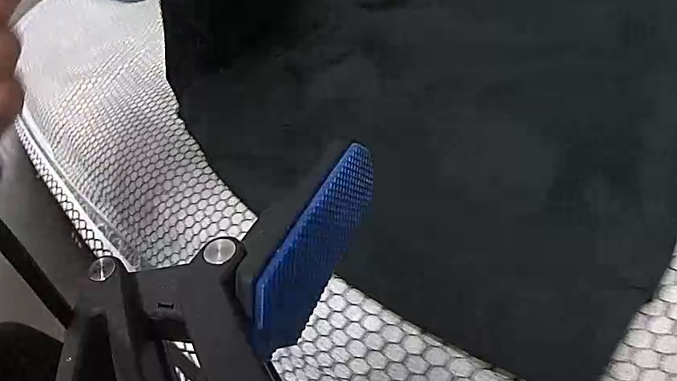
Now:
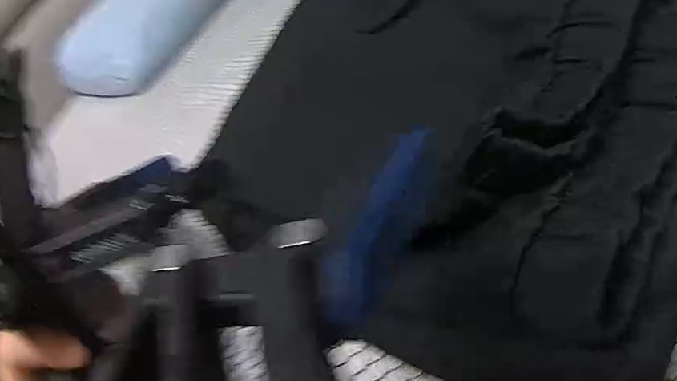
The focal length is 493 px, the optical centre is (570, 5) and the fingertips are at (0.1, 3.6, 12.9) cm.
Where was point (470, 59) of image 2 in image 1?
[471, 61]
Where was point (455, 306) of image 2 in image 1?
[420, 259]
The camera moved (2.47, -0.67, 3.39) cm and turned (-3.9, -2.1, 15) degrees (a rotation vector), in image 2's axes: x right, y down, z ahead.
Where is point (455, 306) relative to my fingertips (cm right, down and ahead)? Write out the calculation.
Same point in image 1: (420, 259)
Lens distortion: too large to triangulate
Estimated depth ~ 15.4 cm
Right of the camera ~ -4.3 cm
Down from the camera ~ 11.1 cm
Offset = (right, down, depth) - fingertips = (-4.3, 11.1, 15.4) - (0.1, 3.6, 12.9) = (-4.4, 7.5, 2.5) cm
Between the fingers? no
